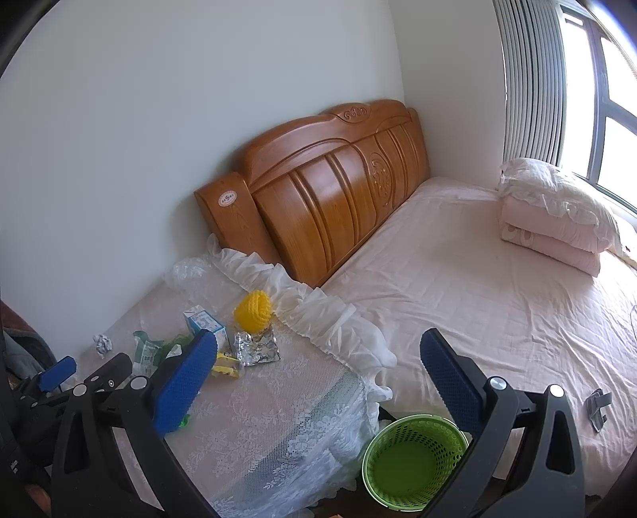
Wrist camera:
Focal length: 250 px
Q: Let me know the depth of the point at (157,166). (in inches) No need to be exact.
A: About 21 inches.
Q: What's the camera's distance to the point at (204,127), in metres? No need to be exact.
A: Looks like 0.59 metres.
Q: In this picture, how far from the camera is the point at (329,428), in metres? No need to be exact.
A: Its depth is about 0.31 metres.
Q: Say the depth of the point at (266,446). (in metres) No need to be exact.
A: I'd estimate 0.27 metres.
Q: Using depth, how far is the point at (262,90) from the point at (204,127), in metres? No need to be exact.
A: About 0.25 metres.
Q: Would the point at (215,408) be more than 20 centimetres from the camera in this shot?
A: Yep.
